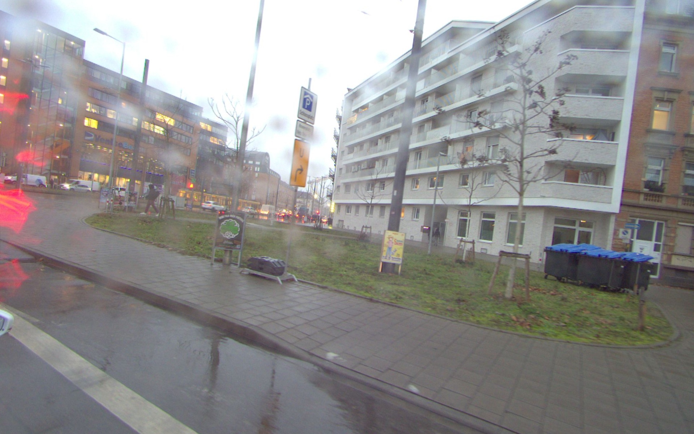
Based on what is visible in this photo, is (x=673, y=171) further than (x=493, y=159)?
Yes

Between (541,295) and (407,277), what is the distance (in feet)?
12.2

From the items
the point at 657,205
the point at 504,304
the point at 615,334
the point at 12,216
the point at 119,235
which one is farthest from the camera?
the point at 657,205

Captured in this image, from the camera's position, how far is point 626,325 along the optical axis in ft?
24.2

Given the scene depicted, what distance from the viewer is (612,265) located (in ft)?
41.5

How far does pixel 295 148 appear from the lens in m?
7.07

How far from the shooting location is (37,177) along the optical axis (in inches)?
2112

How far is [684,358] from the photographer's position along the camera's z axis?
17.9 ft

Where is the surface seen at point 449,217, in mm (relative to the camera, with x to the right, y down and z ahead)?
(9433, -877, 33428)

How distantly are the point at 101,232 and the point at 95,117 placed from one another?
86.0 metres

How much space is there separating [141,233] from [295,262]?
19.3 feet

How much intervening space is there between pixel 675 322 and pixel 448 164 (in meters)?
25.3

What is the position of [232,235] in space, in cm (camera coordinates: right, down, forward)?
(-274, 21, 842)

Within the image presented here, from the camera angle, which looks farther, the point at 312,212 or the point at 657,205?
the point at 657,205

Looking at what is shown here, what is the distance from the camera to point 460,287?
9.58 metres

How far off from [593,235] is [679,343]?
21.1 m

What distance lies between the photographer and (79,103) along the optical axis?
75761 millimetres

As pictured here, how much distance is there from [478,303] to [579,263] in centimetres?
862

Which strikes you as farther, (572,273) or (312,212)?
(572,273)

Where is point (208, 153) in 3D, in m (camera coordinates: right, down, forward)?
(-4.90, -2.46, 12.42)

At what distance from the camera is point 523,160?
7939 millimetres

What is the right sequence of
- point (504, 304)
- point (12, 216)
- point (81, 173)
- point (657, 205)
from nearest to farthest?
point (504, 304), point (12, 216), point (657, 205), point (81, 173)

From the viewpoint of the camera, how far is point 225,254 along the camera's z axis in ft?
32.2
